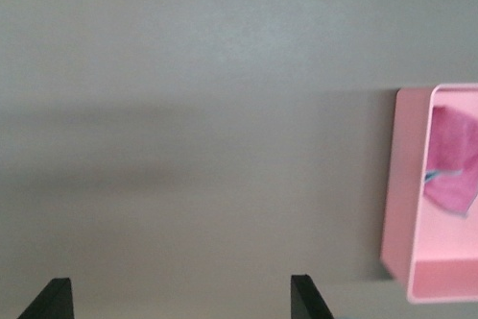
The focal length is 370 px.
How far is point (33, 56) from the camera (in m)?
0.551
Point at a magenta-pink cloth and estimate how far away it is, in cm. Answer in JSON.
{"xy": [465, 144], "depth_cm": 58.7}
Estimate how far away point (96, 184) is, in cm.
59.4
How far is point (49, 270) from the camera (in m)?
0.619
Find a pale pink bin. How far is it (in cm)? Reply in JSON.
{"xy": [449, 257], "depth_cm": 64.6}
